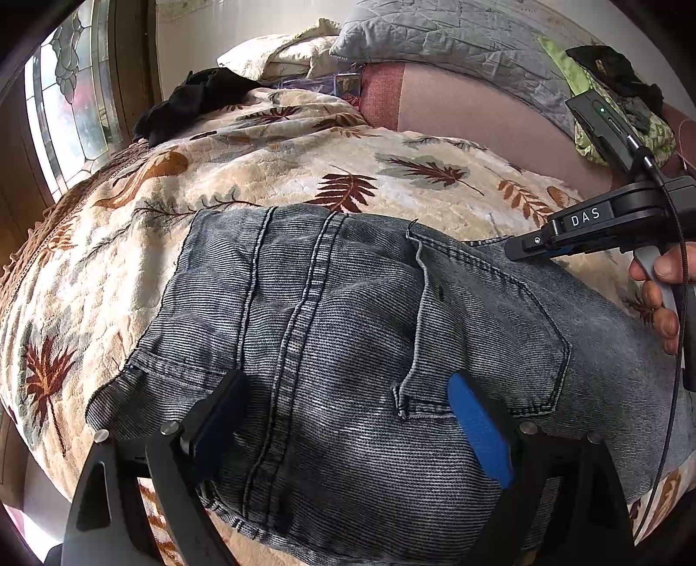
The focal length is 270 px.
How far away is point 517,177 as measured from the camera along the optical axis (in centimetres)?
37.0

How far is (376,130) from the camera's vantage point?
45.1cm

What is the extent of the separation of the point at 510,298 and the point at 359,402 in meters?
0.13

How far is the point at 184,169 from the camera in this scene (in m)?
0.27

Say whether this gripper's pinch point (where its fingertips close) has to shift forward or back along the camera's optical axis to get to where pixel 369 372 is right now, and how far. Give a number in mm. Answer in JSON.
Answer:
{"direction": "back", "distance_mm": 30}

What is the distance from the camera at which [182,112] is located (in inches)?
15.49

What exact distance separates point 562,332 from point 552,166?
570 millimetres

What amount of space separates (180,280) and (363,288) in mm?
105

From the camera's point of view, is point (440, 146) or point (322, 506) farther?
point (440, 146)

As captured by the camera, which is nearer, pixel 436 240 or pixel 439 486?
pixel 439 486

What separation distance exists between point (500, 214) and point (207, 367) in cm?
32.4

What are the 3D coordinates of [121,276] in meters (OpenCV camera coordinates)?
(-0.182, -0.019, 0.157)

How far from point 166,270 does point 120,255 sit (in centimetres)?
6.6

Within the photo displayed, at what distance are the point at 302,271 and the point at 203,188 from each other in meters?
0.21

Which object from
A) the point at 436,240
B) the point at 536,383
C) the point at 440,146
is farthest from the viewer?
the point at 440,146

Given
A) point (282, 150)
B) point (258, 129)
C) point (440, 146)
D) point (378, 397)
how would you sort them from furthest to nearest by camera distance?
point (440, 146), point (258, 129), point (282, 150), point (378, 397)

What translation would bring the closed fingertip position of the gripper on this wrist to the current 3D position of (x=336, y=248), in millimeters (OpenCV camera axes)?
(-5, -60, 3)

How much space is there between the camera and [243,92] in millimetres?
476

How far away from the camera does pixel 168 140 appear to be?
1.288 feet

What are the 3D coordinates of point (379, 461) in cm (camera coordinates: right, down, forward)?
(1.2, 5.9, 8.5)

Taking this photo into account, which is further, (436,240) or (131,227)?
(131,227)

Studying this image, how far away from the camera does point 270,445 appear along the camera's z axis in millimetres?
87

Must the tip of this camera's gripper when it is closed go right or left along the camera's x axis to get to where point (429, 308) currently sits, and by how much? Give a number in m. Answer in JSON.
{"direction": "right", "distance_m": 0.037}

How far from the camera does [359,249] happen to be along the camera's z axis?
0.13m

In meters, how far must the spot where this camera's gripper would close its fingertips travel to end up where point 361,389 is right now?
0.03

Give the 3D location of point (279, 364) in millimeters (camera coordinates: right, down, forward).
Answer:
(-27, 27, 104)

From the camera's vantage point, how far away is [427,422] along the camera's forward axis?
0.310 ft
